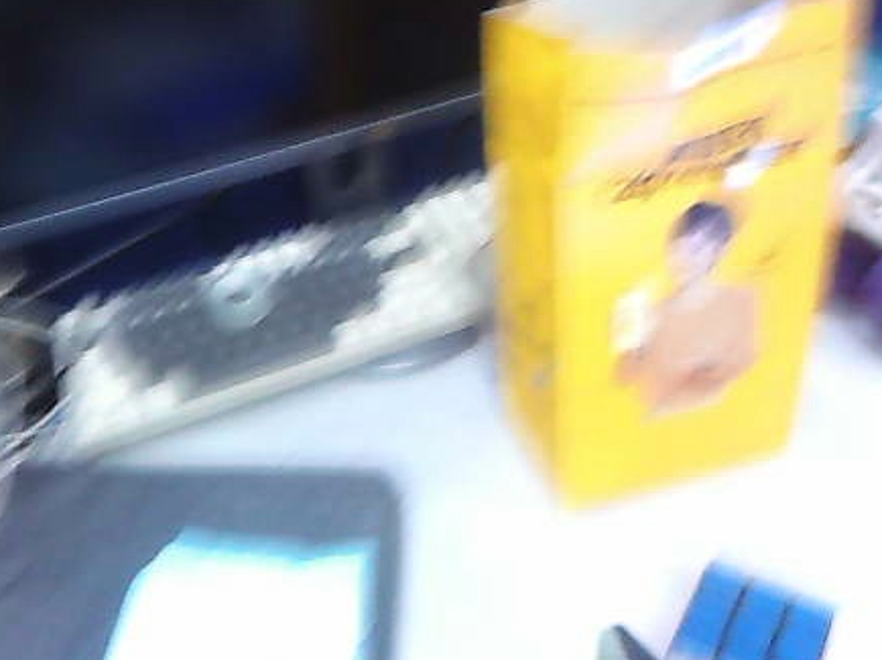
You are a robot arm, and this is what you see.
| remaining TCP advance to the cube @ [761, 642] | 21.6 cm. |
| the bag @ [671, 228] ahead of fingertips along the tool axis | 35.6 cm. |
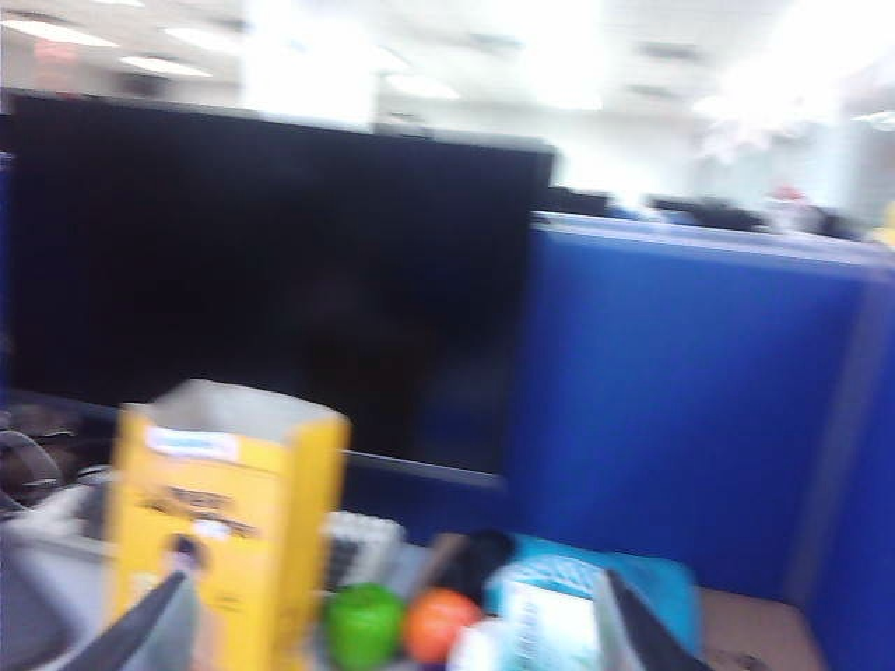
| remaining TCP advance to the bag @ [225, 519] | 27.1 cm. |
